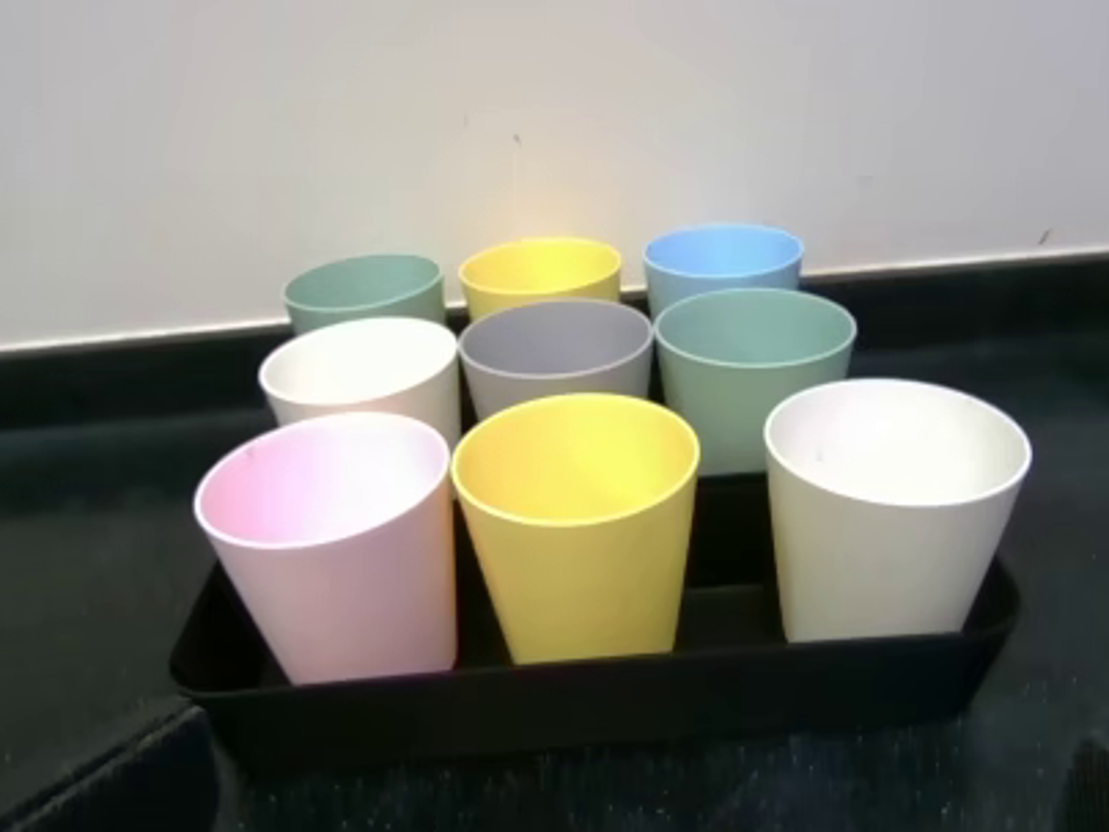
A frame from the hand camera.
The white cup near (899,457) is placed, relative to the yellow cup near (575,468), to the right in this shot.
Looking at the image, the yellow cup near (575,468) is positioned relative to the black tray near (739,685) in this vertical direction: up.
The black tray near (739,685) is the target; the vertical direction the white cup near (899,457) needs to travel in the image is down.
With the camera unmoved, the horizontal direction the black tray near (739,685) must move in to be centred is left.
